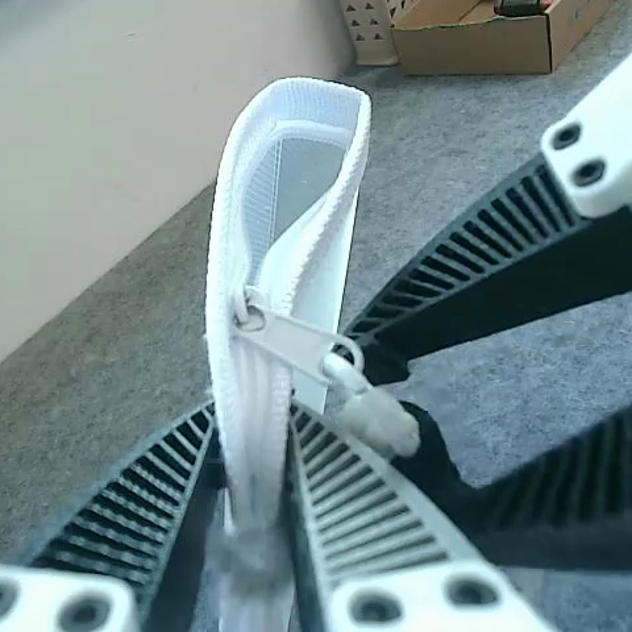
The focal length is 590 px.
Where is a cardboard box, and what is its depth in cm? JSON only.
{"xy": [441, 36], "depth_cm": 63.3}
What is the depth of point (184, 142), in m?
0.651
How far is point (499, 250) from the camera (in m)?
0.125
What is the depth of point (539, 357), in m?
0.337
